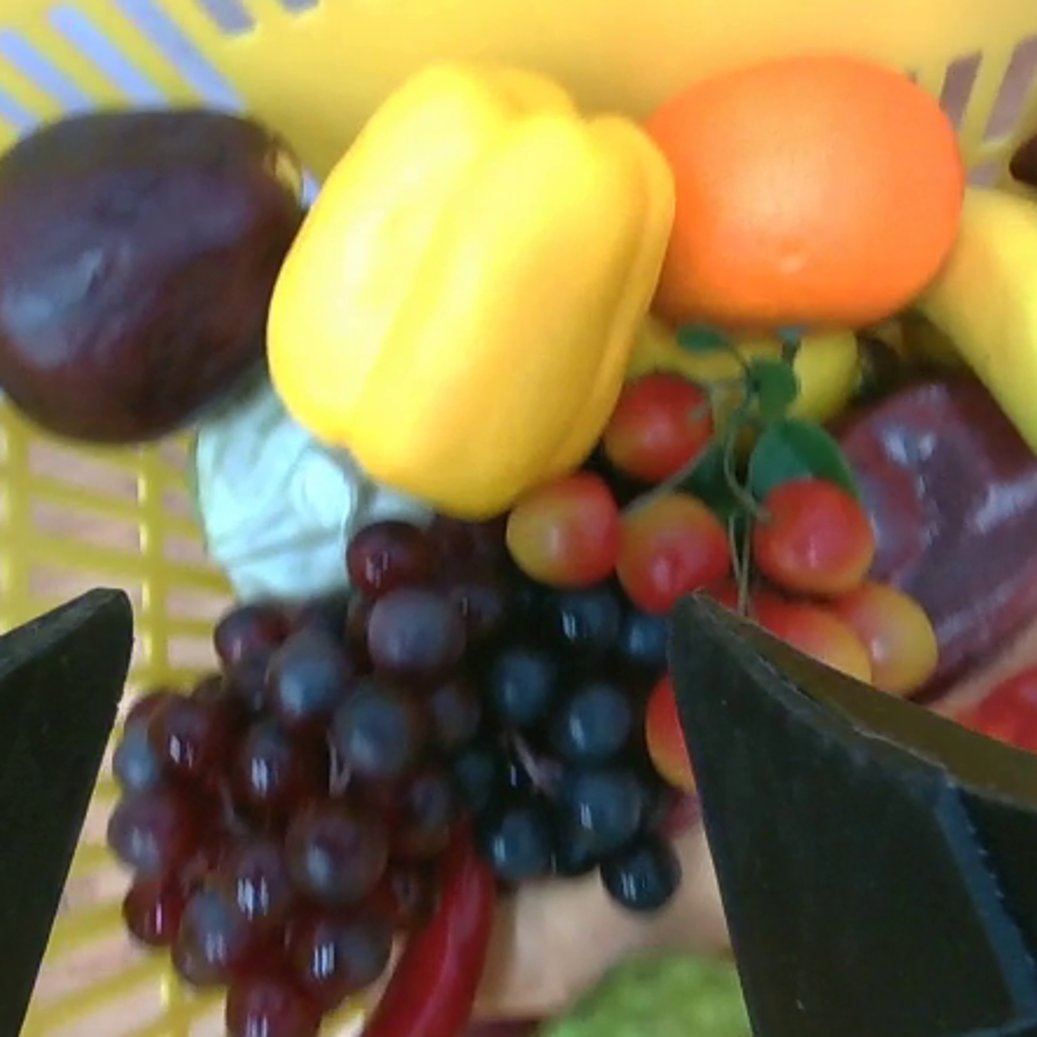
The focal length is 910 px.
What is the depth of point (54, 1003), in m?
0.204
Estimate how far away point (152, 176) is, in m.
0.190
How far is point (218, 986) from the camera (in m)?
0.193
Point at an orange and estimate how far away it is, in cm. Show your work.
Pixel: (818, 166)
Opposite edges: (801, 58), (815, 326)
Size in pixels = √((815 - 801)² + (326 - 58)²) = 268 px
Actual size ≈ 5.7 cm
Depth = focal length · actual size / size in pixels = 910 · 5.7 / 268 = 19.4 cm
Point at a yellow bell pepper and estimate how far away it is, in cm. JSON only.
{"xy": [465, 288], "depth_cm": 16.4}
